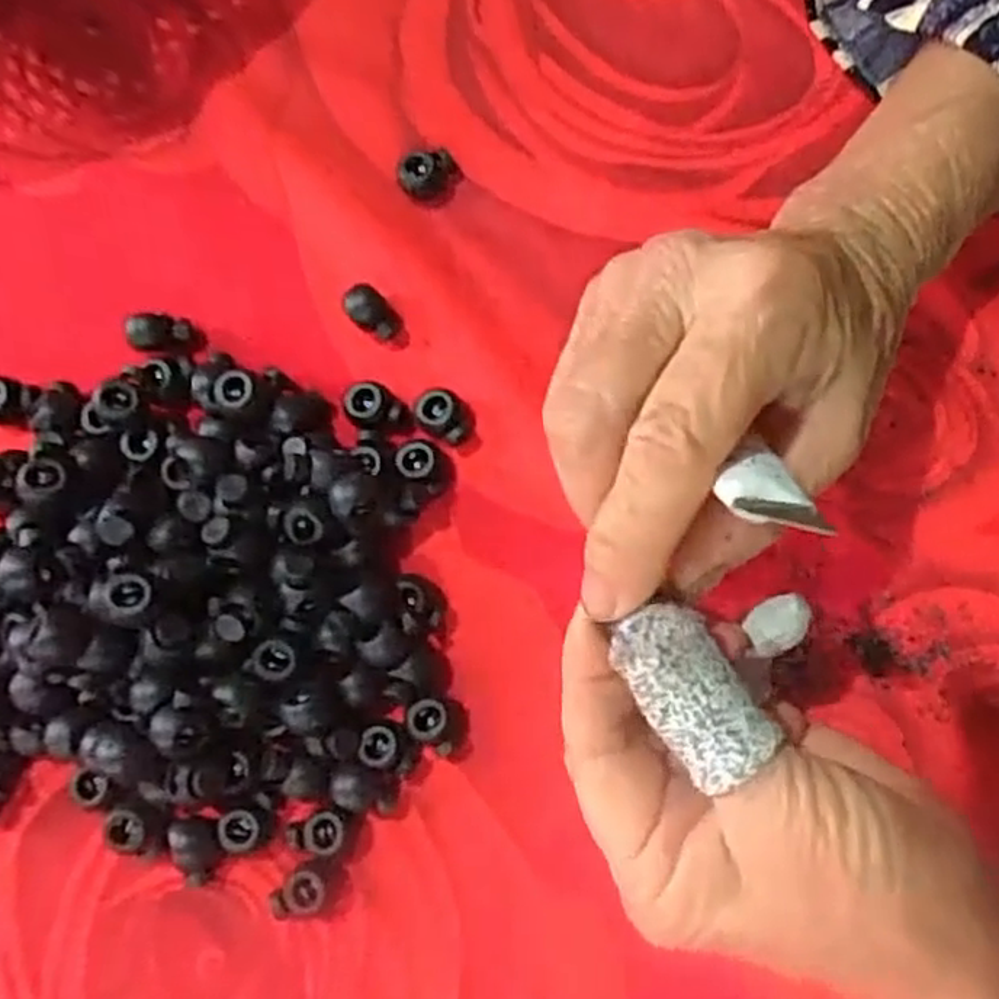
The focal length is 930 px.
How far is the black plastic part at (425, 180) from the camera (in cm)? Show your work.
Opposite edges: (395, 177), (462, 177)
Real size ~ 2.2 cm
Size in the image = 462 - 395 = 67 px
Depth = focal length * real size / size in the image = 930 * 2.2 / 67 = 30.5 cm
